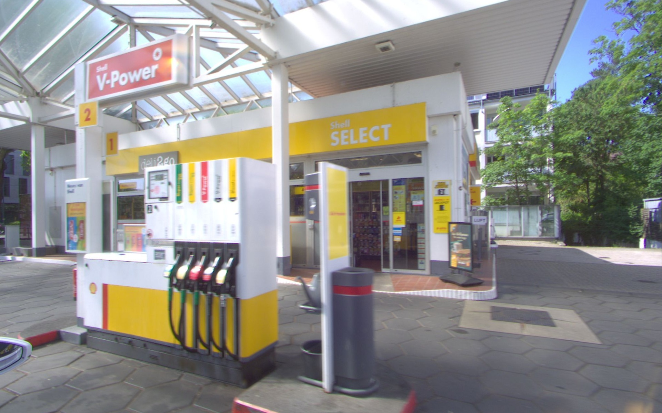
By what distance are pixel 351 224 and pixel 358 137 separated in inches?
207

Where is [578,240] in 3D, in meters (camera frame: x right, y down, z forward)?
(21.87, 2.39, 29.95)

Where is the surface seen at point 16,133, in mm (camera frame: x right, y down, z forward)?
(-13197, -3194, 14165)

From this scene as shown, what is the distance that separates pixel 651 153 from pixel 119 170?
26.4 m

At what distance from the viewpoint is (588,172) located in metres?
32.6

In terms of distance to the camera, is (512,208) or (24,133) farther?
(512,208)

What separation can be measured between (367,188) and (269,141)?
4.62 m

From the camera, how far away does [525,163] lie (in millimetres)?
19212

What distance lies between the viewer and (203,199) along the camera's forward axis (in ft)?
10.3

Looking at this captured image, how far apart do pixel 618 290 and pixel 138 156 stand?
13.4 m

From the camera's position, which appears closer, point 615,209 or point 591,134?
point 615,209

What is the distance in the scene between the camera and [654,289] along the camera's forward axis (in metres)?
6.87

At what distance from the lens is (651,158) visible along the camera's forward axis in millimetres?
21307

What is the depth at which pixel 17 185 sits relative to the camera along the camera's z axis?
61505mm

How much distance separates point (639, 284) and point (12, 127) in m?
20.8

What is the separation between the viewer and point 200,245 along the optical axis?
313 cm

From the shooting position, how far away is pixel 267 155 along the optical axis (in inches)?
354

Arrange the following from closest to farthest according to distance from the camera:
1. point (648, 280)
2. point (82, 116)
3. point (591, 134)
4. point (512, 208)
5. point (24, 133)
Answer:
point (82, 116) → point (648, 280) → point (24, 133) → point (512, 208) → point (591, 134)

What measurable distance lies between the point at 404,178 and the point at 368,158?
70.4 inches

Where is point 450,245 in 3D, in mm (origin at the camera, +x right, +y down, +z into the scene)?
(2552, 680, 7268)

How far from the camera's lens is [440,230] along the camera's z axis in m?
7.35

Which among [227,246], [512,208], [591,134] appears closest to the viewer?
[227,246]

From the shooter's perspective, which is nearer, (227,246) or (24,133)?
(227,246)
